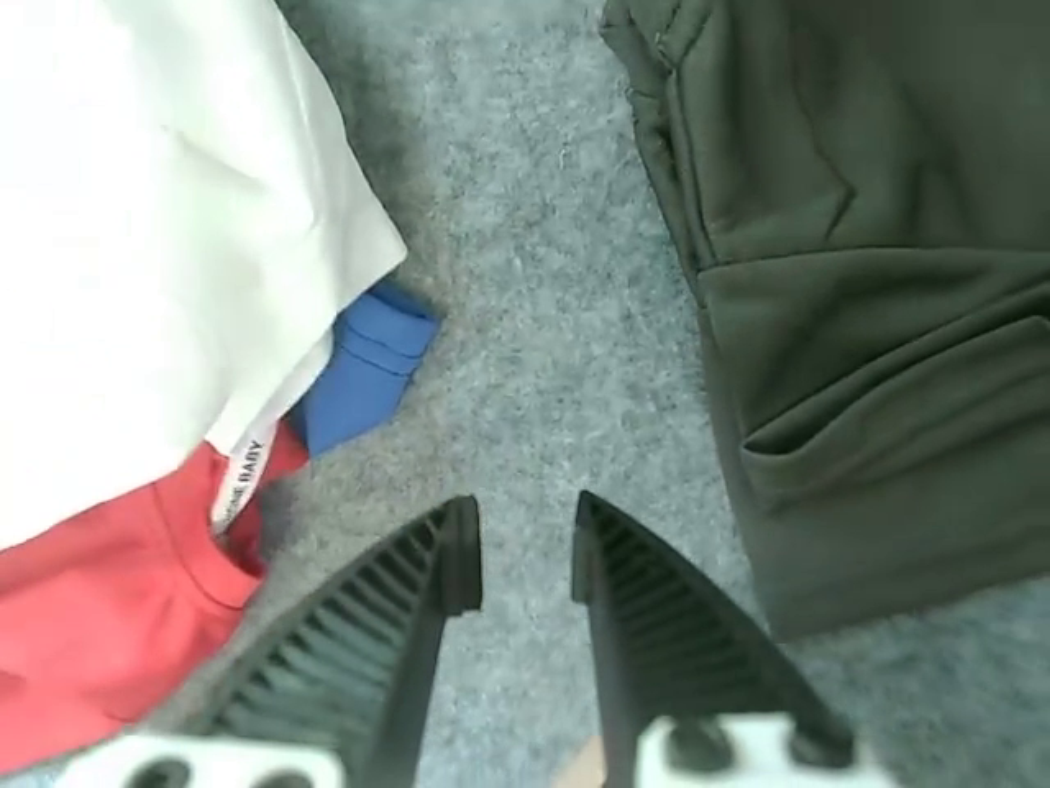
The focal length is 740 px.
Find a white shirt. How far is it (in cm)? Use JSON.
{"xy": [130, 247], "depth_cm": 14.8}
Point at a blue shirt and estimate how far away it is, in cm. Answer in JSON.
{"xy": [371, 370], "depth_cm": 20.7}
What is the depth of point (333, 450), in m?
0.224
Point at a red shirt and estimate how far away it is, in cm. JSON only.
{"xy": [100, 624], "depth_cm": 20.9}
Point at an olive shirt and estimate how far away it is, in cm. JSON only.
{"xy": [853, 247], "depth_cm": 19.8}
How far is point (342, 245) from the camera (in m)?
0.179
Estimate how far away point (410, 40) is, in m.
0.201
